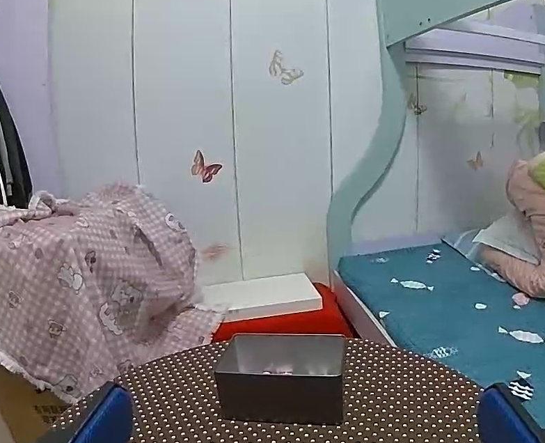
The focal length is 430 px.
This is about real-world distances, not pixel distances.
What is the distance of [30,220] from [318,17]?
132.6 cm

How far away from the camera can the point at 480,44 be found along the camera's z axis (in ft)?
5.54

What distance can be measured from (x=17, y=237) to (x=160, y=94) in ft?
2.83

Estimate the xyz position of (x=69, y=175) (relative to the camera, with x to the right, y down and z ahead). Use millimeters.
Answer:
(-833, -205, 1628)

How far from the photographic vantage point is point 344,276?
1.69 metres

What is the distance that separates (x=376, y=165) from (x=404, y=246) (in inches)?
15.60

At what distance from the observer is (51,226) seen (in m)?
1.04

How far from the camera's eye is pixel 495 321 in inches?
45.78

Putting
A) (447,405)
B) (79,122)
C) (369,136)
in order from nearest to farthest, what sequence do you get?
(447,405), (79,122), (369,136)

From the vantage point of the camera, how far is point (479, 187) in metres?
1.87

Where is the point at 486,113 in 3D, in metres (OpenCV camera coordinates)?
(0.992, -0.532, 1.802)

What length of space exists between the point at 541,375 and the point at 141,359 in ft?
3.55

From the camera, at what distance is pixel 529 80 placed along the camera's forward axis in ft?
5.88

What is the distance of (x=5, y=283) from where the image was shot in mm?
949

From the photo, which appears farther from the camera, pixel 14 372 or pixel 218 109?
pixel 218 109

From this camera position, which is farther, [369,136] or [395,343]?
[369,136]

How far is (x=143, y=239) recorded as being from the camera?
1371 mm
